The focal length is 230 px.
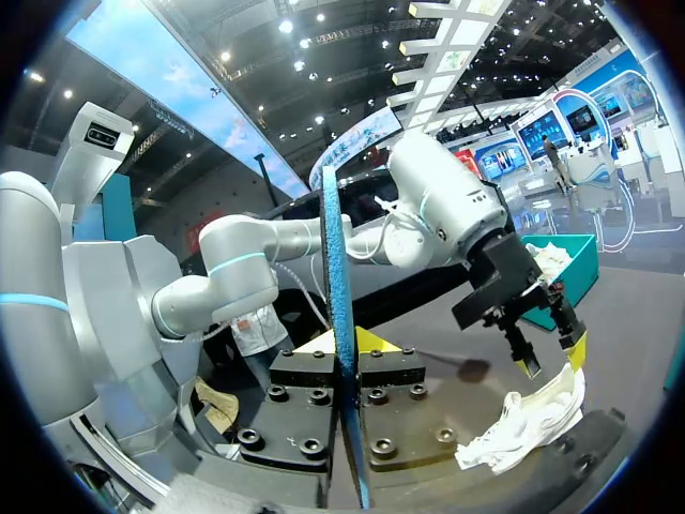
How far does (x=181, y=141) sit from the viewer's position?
404.4cm

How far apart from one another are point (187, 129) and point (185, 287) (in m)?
5.700

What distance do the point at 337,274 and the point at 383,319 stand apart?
2.725 metres

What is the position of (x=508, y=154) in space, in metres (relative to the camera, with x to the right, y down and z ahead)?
(5.041, -2.867, 5.328)

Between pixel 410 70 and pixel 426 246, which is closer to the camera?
pixel 426 246

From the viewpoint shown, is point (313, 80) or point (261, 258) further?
point (313, 80)

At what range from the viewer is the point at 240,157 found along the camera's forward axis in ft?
18.279

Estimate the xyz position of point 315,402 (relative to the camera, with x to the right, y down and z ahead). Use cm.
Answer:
(-1.1, 5.6, 6.7)

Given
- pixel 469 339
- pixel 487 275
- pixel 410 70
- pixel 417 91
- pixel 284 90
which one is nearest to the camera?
pixel 487 275

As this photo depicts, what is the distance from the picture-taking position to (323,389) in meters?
0.072

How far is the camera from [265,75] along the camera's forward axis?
12.243ft

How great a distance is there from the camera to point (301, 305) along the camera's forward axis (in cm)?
277.5

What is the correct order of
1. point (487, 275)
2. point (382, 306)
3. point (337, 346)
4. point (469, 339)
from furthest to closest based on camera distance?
point (382, 306)
point (469, 339)
point (487, 275)
point (337, 346)

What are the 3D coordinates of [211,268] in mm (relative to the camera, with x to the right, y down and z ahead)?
(-247, 39, 359)

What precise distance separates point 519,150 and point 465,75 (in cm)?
295.8

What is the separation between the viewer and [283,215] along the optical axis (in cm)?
280.8

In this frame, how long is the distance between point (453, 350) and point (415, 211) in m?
0.484

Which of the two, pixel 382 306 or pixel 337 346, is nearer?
pixel 337 346

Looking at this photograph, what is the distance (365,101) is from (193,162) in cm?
520.4

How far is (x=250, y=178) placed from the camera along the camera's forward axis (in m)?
5.805

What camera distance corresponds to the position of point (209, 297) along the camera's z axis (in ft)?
1.151

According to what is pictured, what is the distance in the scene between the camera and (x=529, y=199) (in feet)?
14.644

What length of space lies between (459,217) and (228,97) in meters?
5.566
